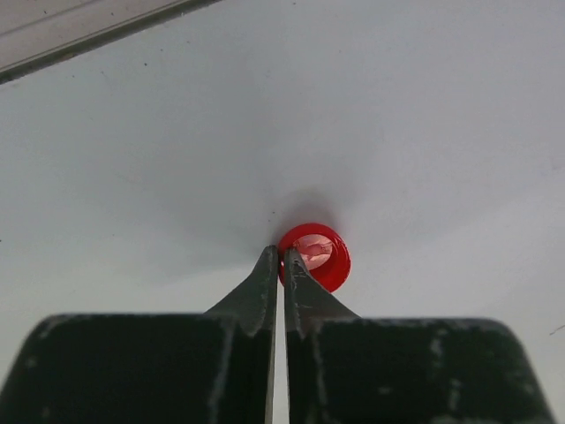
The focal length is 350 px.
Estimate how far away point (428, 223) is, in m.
0.169
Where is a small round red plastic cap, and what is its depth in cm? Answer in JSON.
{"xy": [322, 249], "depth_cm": 15.4}
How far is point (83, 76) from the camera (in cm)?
11.3
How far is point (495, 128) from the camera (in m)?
0.160
